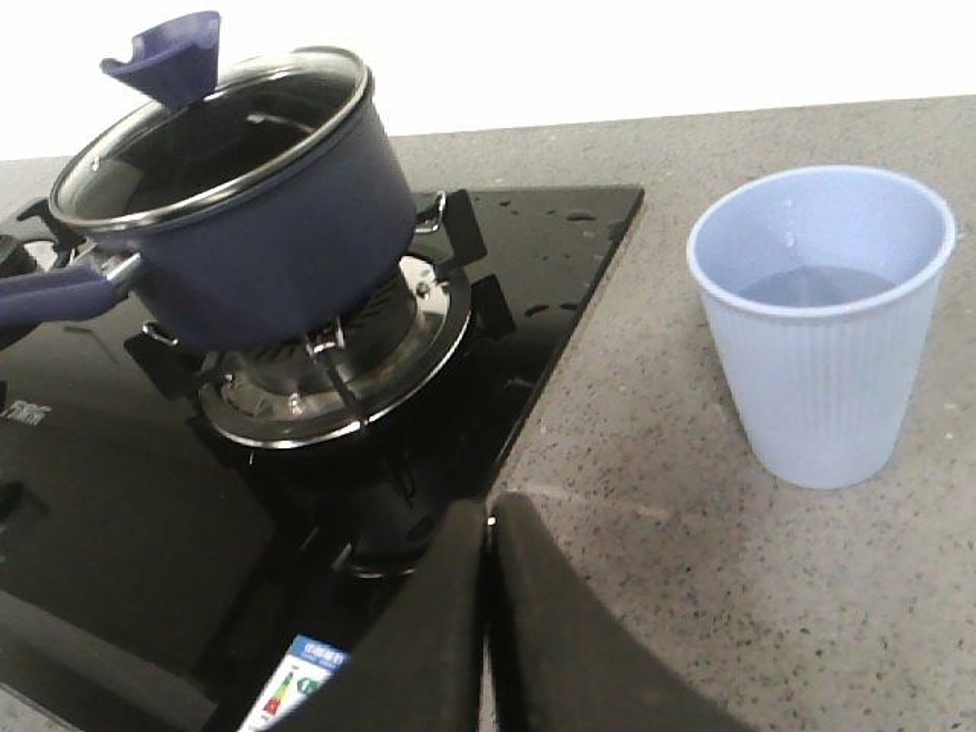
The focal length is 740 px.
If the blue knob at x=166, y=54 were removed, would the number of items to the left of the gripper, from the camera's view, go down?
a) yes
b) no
a)
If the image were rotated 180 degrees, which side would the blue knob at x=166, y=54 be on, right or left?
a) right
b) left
a)
